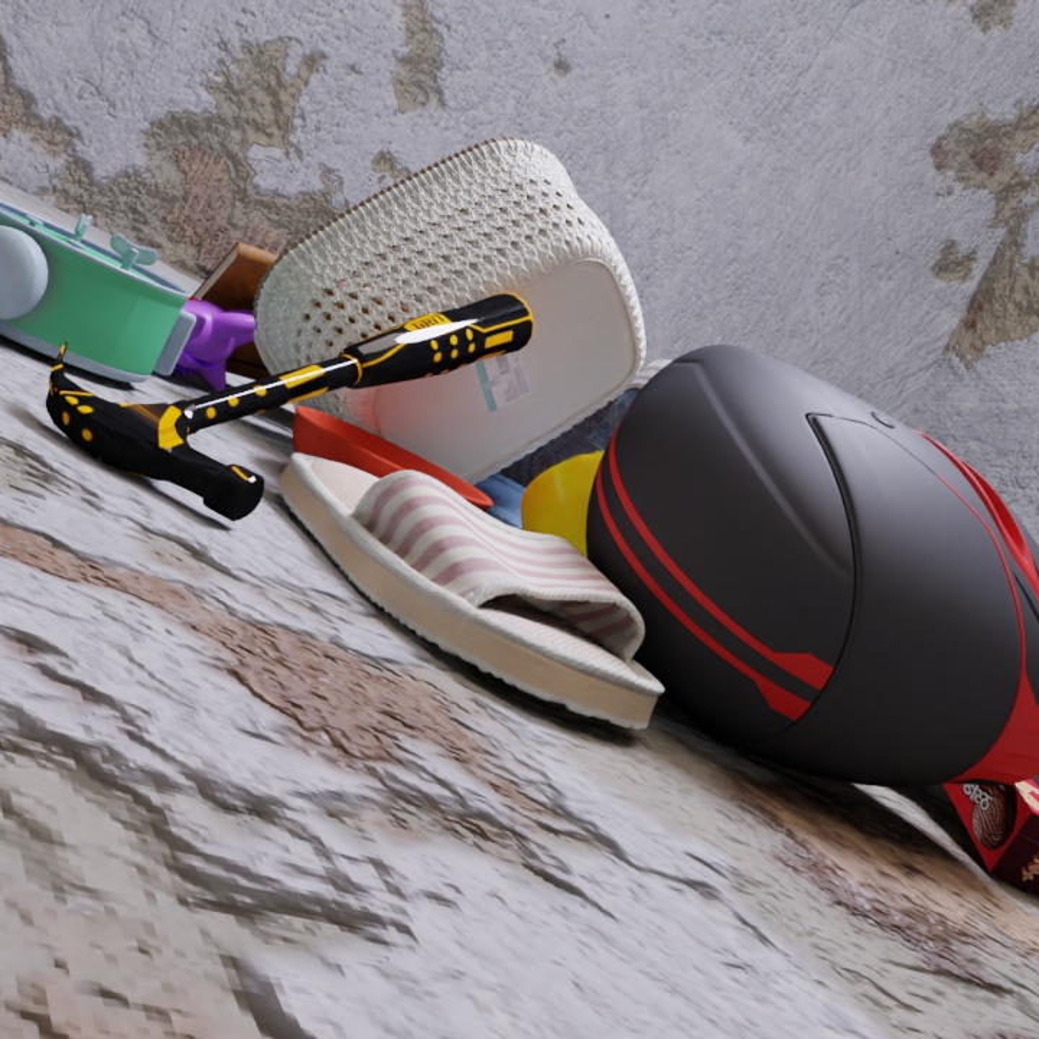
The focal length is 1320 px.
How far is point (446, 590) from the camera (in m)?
0.558
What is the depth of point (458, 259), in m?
0.815
